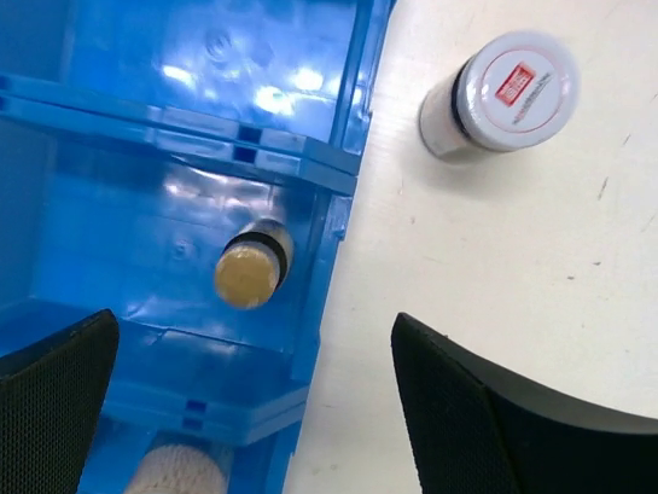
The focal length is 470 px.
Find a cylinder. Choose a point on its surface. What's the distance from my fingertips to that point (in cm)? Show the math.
Where the fingertips would meet: pixel (253, 323), depth ≈ 14.9 cm
Cylinder: pixel (510, 99), depth ≈ 25.2 cm
Forward = object depth − fingertip depth = 25.2 − 14.9 = 10.3 cm
Right of the fingertips ≈ 13.4 cm
Down from the fingertips ≈ -10.9 cm
Straight-line distance = √(forward² + right² + down²) = √(10.3² + 13.4² + (-10.9)²) = 20.1 cm
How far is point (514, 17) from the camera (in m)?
0.334
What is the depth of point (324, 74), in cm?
34.3
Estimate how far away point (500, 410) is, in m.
0.079
